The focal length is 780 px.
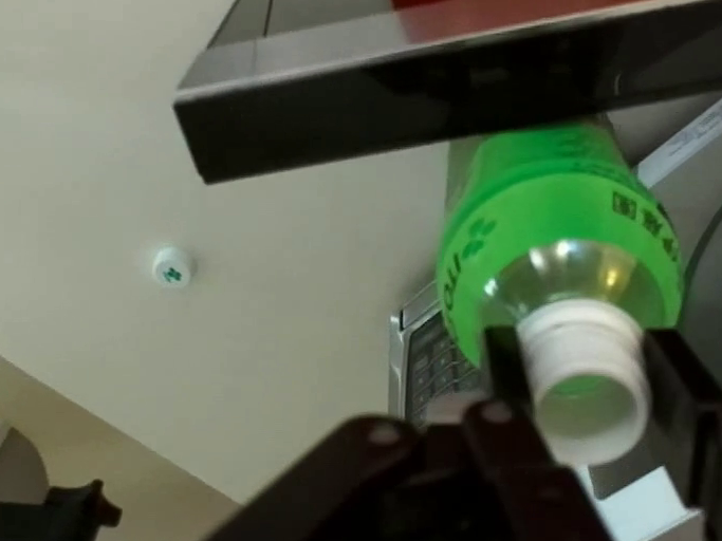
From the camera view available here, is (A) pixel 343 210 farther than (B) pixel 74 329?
No

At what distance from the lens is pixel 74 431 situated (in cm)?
116.3

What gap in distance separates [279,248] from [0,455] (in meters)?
0.917

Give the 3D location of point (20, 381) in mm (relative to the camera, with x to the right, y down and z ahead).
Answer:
(-457, 152, 1106)

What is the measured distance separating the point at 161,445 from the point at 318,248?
0.281 m

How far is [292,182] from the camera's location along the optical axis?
0.597 metres

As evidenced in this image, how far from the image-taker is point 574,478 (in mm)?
99

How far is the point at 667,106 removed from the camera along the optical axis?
0.538 m

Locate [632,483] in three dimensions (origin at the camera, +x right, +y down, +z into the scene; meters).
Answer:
(0.135, 0.106, 0.371)

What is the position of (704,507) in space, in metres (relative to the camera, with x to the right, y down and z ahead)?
(0.061, 0.042, 0.131)

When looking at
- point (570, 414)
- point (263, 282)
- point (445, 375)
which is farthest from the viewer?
point (263, 282)

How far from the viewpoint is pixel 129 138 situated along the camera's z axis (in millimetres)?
584

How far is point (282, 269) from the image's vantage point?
25.35 inches

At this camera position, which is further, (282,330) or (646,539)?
(282,330)

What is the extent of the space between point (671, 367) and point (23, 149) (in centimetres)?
55.0

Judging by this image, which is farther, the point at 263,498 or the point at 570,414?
the point at 570,414

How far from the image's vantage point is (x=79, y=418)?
45.09 inches

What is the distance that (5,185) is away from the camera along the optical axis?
0.612m

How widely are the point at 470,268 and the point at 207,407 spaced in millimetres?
584

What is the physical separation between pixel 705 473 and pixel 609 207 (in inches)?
2.88

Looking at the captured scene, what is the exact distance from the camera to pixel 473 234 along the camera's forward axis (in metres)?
0.193

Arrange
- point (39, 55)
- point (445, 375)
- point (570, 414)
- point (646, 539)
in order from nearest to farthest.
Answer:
point (570, 414)
point (646, 539)
point (445, 375)
point (39, 55)

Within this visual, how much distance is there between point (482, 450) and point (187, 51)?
0.483 meters
